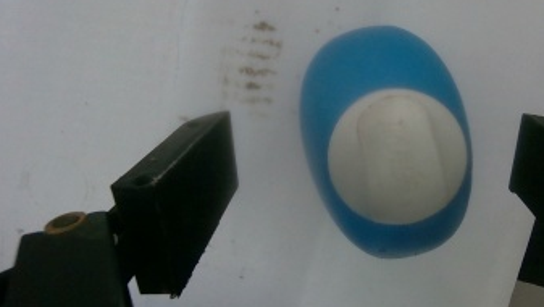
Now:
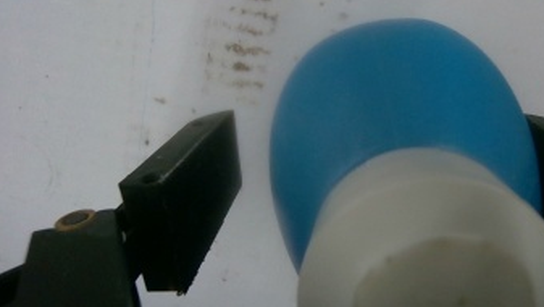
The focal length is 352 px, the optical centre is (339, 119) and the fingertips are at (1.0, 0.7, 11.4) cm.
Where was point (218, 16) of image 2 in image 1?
[232, 46]
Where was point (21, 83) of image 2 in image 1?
[64, 110]
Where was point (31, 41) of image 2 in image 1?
[74, 75]
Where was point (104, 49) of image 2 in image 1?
[135, 78]
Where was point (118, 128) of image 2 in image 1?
[147, 145]
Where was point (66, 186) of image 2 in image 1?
[100, 199]
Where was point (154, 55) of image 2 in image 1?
[178, 81]
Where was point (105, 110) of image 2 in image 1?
[136, 130]
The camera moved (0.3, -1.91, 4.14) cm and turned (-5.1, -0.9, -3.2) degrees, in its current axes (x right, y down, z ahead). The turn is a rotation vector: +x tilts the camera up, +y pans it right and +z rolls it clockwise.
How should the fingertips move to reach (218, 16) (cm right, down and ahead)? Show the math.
Same point in image 1: (232, 46)
Lens distortion: small
Corrected for the turn = (232, 46) rotated by (5.1, 0.9, 3.2) degrees = (241, 7)
Shift in x = 241 - 218 = 23 px
Pixels from centre = 241 - 339 = -98 px
Depth = (focal length × move right - pixels from centre × move ahead) / shift = (352 × 0.3 - (-98) × 4.14) / 23 = (105.6 - (-405.72)) / 23 = 511.32 / 23 = 22.2 cm
Right of the camera = (x - centre x) × depth / focal length = (218 - 339) × 22.2 / 352 = -7.6 cm
Down from the camera = (y - centre y) × depth / focal length = (16 - 119) × 22.2 / 352 = -6.5 cm
From the fingertips = (right, down, depth) - fingertips = (-7.6, -6.5, 22.2) - (1.0, 0.7, 11.4) = (-8.6, -7.2, 10.8) cm
Would closing now pinch that exact spot? no
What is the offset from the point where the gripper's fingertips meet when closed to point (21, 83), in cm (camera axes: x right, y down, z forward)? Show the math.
Same point in image 1: (64, 110)
Lens distortion: small
Corrected for the turn = (64, 110) rotated by (5.1, 0.9, 3.2) degrees = (72, 64)
Shift in x = 72 - 21 = 51 px
Pixels from centre = 72 - 339 = -267 px
Depth = (focal length × move right - pixels from centre × move ahead) / shift = (352 × 0.3 - (-267) × 4.14) / 51 = (105.6 - (-1105.38)) / 51 = 1210.98 / 51 = 23.7 cm
Right of the camera ≈ -21.6 cm
Down from the camera ≈ -2.5 cm
From the fingertips = (right, down, depth) - fingertips = (-21.6, -2.5, 23.7) - (1.0, 0.7, 11.4) = (-22.6, -3.2, 12.3) cm
Would closing now pinch that exact spot? no
